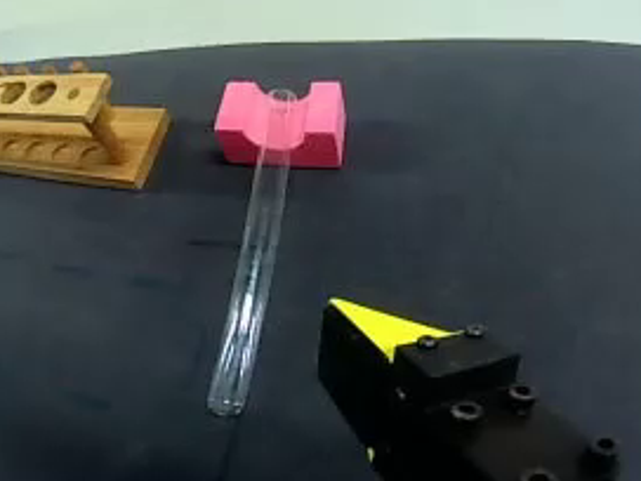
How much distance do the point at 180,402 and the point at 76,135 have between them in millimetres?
226

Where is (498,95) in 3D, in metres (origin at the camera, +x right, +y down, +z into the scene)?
(0.135, -0.095, 0.338)

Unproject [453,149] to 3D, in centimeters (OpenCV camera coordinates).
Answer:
(9.1, -5.5, 32.2)

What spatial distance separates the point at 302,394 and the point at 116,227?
0.565 feet

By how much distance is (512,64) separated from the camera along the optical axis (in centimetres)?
34.9

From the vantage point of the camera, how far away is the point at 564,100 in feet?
1.08

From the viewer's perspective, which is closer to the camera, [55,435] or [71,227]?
[55,435]

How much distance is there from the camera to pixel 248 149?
322 mm

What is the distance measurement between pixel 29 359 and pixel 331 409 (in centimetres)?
19.2

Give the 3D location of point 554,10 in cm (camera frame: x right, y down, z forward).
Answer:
(91.1, -73.1, 153.2)

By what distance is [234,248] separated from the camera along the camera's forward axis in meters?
0.31

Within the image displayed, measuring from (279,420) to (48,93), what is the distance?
255 millimetres

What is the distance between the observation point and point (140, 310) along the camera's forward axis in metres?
0.29

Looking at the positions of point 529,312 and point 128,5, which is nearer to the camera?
point 529,312

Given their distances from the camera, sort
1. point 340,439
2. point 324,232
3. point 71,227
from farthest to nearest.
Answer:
point 71,227 → point 324,232 → point 340,439

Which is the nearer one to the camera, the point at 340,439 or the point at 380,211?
the point at 340,439

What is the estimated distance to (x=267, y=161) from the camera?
330mm

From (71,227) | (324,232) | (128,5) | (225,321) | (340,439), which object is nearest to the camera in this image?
(340,439)

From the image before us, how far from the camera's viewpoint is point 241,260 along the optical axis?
0.997 ft

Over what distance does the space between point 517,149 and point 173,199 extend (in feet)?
0.78

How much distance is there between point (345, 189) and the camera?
0.32 m

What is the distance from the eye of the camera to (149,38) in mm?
1669

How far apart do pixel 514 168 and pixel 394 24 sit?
56.44 inches
